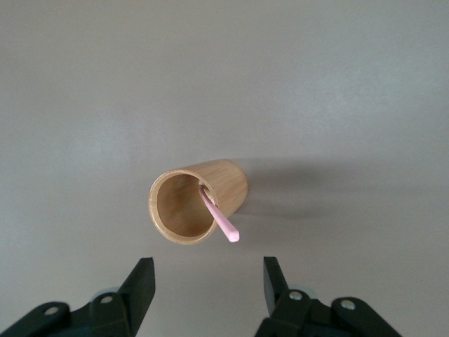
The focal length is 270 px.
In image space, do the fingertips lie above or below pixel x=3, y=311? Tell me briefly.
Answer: In the 2D image, the fingertips are above pixel x=3, y=311.
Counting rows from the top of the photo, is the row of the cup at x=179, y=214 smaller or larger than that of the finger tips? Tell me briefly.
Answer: The row number is smaller for the cup at x=179, y=214.
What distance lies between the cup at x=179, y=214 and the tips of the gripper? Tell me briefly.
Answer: Distance from the fingertips to the cup: 19.2 centimetres.
